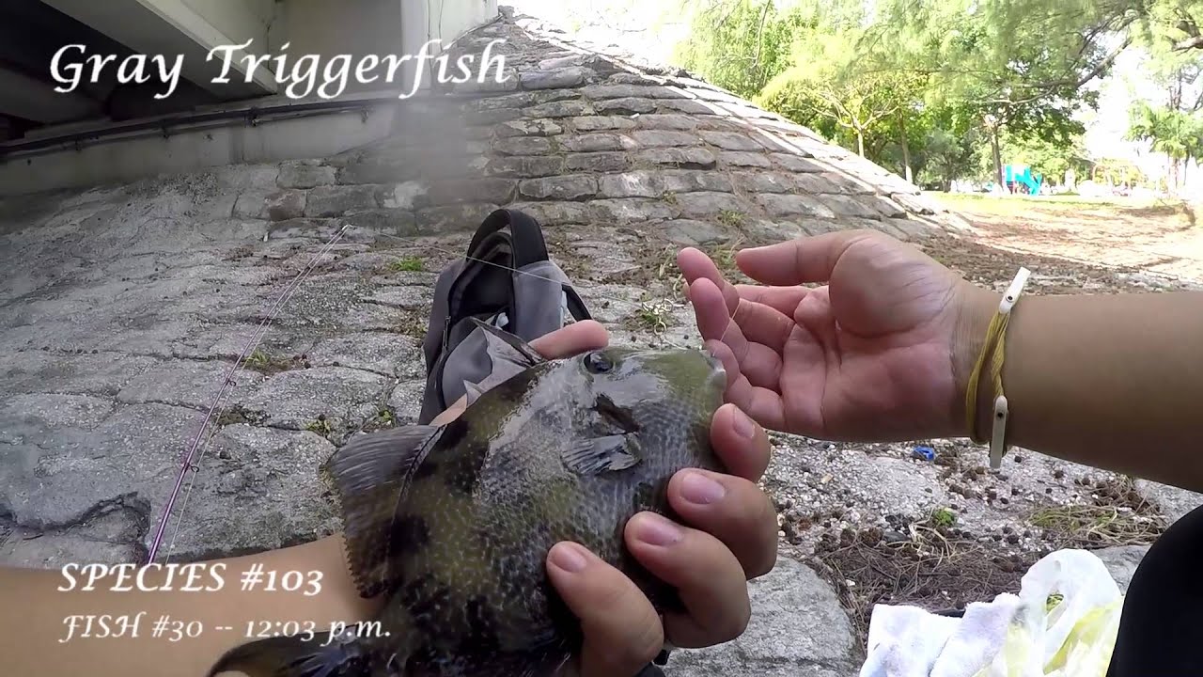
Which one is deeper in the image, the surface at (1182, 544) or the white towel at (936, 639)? the white towel at (936, 639)
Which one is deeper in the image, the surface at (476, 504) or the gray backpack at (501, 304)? the gray backpack at (501, 304)
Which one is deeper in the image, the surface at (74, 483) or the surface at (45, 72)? the surface at (45, 72)
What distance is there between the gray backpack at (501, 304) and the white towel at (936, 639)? ~48.1 cm
